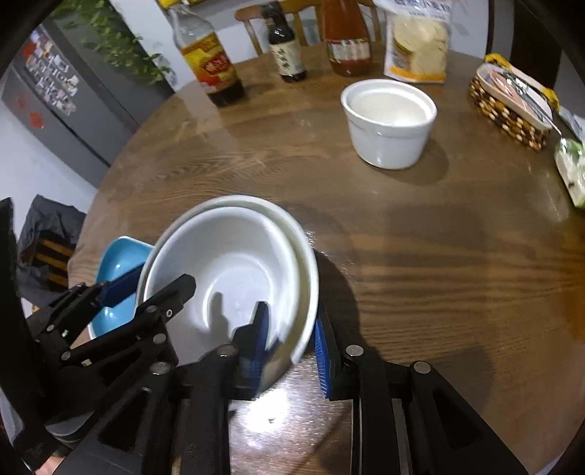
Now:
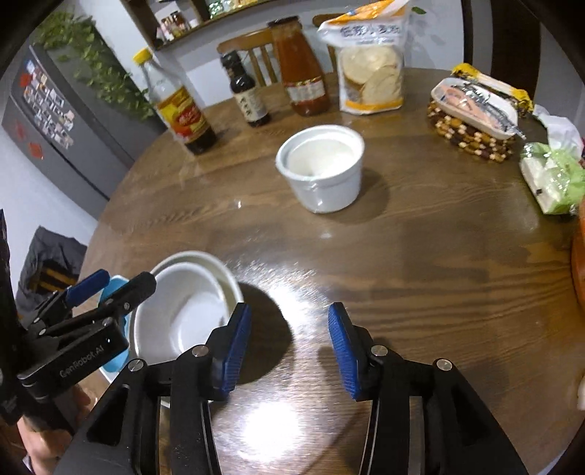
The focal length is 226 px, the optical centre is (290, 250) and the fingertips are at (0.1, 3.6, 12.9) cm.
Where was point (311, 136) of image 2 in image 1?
[374, 87]
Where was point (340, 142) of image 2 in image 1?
[407, 98]
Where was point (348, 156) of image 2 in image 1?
[416, 114]
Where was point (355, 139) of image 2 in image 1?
[425, 98]
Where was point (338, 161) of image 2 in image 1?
[403, 117]
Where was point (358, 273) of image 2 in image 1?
[423, 238]
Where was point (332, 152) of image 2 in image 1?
[396, 107]
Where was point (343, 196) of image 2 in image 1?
[408, 154]
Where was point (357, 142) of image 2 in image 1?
[428, 101]
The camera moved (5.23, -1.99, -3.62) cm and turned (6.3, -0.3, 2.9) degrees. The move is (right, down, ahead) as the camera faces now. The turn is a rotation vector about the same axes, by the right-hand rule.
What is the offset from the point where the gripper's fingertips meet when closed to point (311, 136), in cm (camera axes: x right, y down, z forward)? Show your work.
In image 1: (374, 87)
Lens distortion: too large to triangulate
Depth by eye ≈ 22.4 cm
Right of the camera ≈ 2.3 cm
Down from the camera ≈ -12.5 cm
Offset = (right, down, depth) - fingertips = (2.3, -12.5, 22.4) - (0.1, 3.6, 12.9) = (2.2, -16.1, 9.5) cm
Between the fingers? no
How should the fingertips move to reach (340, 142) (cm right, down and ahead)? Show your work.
In image 1: (407, 98)
Lens distortion: too large to triangulate
Depth by eye ≈ 21.6 cm
Right of the camera ≈ 5.3 cm
Down from the camera ≈ -11.5 cm
Offset = (right, down, depth) - fingertips = (5.3, -11.5, 21.6) - (0.1, 3.6, 12.9) = (5.2, -15.1, 8.7) cm
Between the fingers? no
